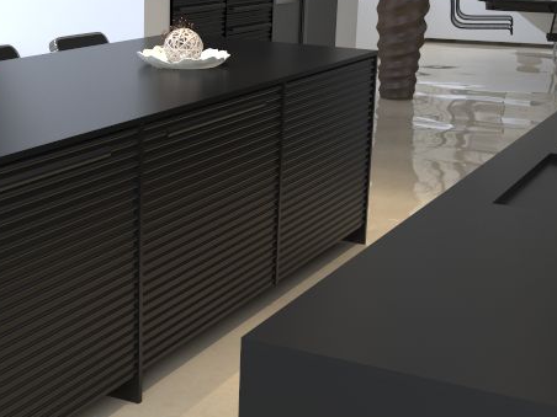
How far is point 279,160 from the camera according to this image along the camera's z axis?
389cm

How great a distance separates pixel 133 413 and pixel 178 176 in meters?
0.71

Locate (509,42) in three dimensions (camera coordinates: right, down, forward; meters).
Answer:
(2.73, -1.97, 13.16)

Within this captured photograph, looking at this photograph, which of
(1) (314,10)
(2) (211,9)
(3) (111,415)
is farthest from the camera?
(1) (314,10)

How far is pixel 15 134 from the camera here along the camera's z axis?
2678 millimetres

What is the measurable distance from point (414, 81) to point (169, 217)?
19.1ft

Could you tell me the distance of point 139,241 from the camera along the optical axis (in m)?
3.06

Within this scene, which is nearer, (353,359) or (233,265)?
(353,359)

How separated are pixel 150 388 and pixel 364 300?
5.94 feet

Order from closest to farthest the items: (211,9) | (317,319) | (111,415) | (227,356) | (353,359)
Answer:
1. (353,359)
2. (317,319)
3. (111,415)
4. (227,356)
5. (211,9)

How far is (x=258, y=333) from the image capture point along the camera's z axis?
1.47 meters

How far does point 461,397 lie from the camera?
134 cm

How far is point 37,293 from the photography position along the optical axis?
8.71 feet

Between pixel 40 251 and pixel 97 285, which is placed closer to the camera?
pixel 40 251

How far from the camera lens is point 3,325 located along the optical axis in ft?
8.33

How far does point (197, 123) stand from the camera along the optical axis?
3.27 metres

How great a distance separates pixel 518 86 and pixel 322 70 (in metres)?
5.91

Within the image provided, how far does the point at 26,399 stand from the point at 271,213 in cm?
143

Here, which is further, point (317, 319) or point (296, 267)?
point (296, 267)

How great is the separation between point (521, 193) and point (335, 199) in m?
2.13

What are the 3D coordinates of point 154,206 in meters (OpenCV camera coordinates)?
(-0.36, -0.01, 3.13)

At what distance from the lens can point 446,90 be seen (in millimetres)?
9325

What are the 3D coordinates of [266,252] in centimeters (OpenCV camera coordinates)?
(-4, 16, 389)
